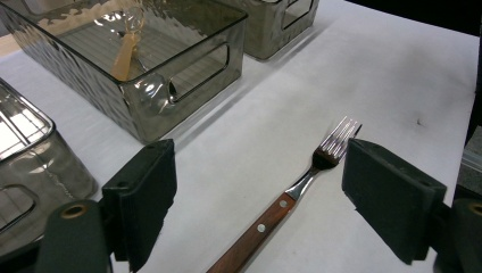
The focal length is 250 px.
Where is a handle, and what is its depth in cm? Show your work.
Pixel: (238, 254)
Edge pixels: (246, 231), (260, 245)
Span in the image = √((260 - 246)² + (245 - 231)²) = 20 px
Physical span ≈ 1.4 cm
Distance = focal length × physical span / span in the image = 250 × 1.4 / 20 = 17.5 cm
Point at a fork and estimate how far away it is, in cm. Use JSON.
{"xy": [329, 155], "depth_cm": 23.6}
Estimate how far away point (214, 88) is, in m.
0.270
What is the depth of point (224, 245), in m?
0.182
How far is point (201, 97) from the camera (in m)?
0.259
